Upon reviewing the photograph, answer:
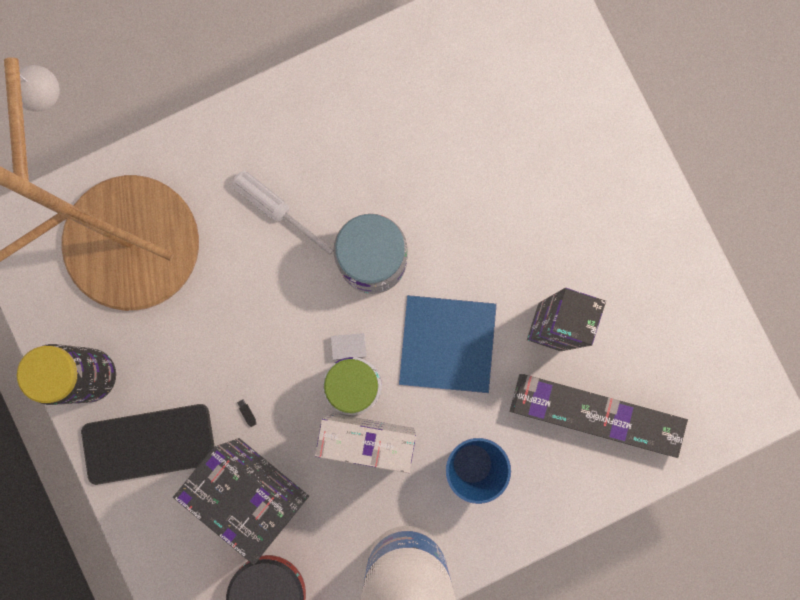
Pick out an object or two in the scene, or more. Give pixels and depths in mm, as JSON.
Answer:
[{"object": "block", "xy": [348, 346], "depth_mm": 1157}]

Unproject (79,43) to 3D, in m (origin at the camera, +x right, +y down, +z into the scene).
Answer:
(-0.583, -0.467, 1.870)

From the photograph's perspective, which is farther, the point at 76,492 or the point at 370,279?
the point at 76,492

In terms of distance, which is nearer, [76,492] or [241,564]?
[241,564]

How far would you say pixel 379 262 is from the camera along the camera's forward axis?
1071 mm

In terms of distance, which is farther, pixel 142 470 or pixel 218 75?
pixel 218 75

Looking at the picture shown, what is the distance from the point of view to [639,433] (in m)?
1.127

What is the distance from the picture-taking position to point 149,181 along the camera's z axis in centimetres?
117.5

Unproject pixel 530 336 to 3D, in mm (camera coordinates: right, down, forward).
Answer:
(145, 41, 1145)

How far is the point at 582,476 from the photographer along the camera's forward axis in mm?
1162

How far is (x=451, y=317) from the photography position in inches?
46.16

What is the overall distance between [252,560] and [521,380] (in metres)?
0.349

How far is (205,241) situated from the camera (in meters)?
1.184

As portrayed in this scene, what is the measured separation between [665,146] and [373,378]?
1.446 ft

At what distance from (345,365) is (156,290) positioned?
25.0 cm

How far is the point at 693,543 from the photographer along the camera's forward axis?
1798 millimetres

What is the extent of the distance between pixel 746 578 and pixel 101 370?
122.2 centimetres

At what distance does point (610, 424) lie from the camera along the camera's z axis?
1.128m
